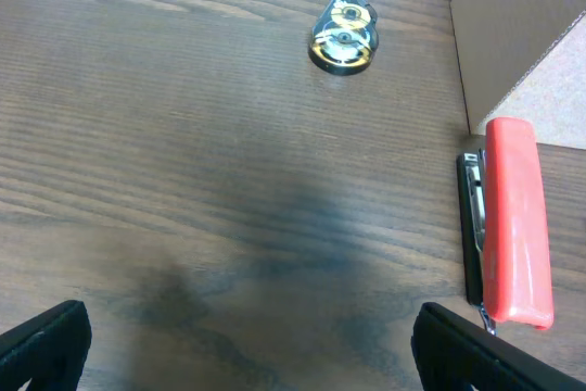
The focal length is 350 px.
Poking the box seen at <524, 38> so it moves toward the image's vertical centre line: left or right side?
right
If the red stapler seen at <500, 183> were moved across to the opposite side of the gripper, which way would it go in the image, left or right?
left
